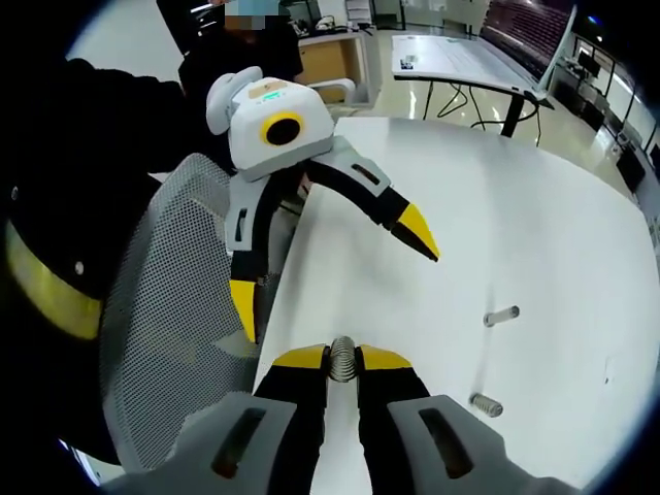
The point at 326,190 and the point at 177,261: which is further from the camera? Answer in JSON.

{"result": "point at 326,190"}

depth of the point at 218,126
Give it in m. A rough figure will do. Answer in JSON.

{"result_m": 0.12}

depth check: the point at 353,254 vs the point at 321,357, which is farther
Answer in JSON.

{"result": "point at 353,254"}

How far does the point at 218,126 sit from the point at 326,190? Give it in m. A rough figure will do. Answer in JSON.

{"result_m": 0.21}

